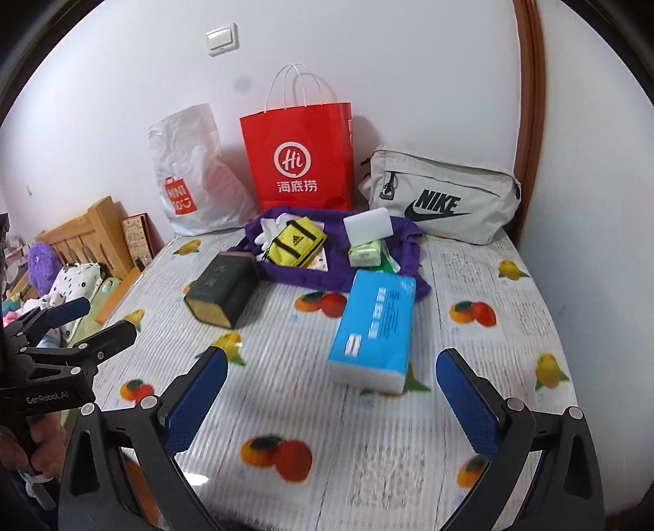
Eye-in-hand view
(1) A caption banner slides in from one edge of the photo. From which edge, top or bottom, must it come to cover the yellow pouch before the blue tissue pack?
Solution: Top.
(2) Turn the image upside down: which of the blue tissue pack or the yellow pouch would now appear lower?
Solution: The yellow pouch.
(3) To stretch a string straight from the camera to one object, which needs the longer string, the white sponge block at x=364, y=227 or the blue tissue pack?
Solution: The white sponge block.
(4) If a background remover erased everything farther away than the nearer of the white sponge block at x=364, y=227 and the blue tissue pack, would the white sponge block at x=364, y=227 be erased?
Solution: Yes.
